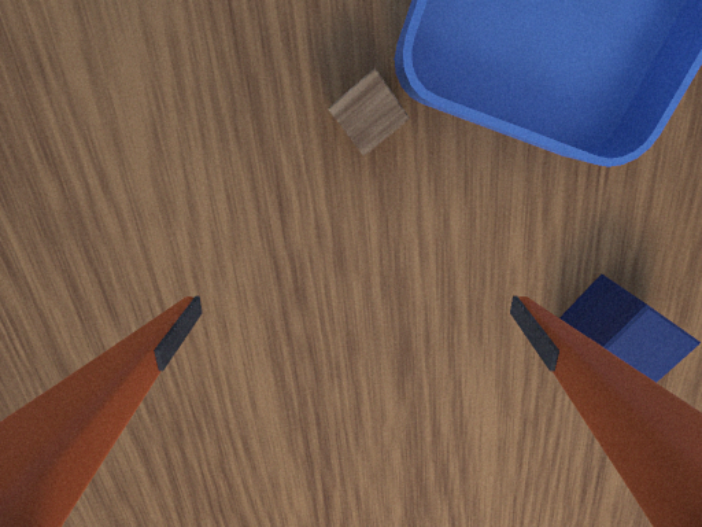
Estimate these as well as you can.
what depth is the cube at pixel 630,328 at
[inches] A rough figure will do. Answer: Close to 7 in.
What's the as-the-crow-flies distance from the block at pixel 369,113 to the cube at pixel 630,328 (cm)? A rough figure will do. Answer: Roughly 14 cm.
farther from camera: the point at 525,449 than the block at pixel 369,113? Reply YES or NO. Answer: YES
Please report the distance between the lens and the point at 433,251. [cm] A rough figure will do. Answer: Estimated at 19 cm.
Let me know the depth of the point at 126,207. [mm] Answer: About 182 mm.
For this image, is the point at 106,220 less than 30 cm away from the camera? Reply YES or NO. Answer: YES
